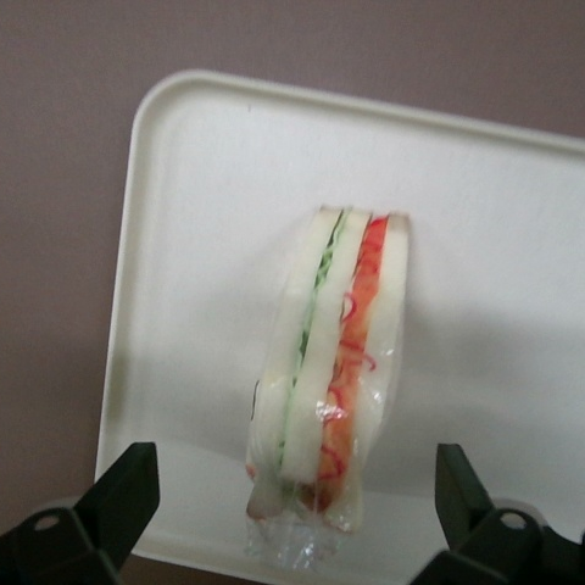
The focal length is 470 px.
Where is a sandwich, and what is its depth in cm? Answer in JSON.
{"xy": [332, 365], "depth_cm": 18.0}
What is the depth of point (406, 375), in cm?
25.3
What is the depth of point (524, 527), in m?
0.10
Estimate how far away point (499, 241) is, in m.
0.24
